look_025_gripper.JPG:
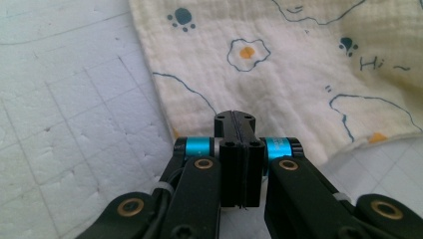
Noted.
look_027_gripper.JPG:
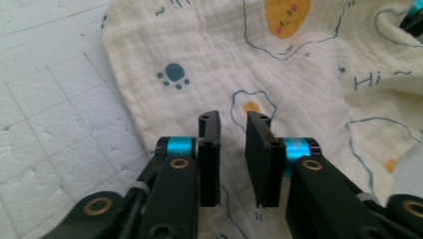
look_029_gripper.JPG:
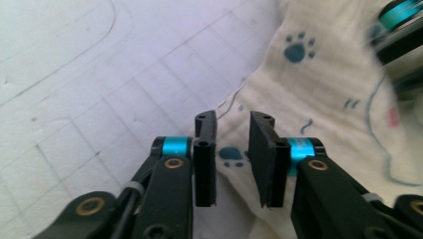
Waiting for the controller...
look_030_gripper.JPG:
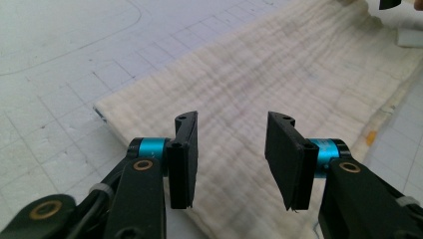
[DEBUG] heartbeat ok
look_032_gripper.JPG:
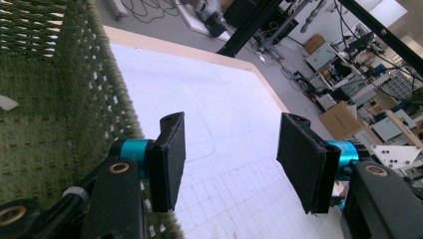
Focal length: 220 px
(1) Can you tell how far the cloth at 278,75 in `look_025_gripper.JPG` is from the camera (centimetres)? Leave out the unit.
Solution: 14.2
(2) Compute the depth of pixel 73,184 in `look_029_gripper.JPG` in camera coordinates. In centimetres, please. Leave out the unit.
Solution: 10.3
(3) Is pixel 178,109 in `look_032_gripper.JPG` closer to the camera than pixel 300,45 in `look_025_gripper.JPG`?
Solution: no
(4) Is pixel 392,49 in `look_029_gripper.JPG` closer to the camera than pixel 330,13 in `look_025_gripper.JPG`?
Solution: yes
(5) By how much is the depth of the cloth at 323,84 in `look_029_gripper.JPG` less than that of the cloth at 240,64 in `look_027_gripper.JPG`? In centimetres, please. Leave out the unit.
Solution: 2.1
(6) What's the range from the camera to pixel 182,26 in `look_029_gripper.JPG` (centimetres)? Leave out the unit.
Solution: 14.0
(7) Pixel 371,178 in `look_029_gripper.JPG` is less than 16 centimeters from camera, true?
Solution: yes
